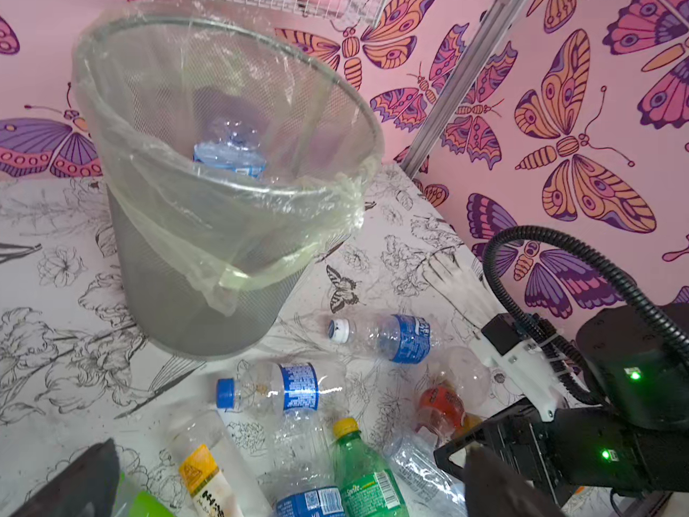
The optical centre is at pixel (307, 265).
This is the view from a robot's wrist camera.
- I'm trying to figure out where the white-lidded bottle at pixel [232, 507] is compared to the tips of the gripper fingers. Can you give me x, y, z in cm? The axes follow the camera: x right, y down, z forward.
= (-5.3, 15.4, 22.4)
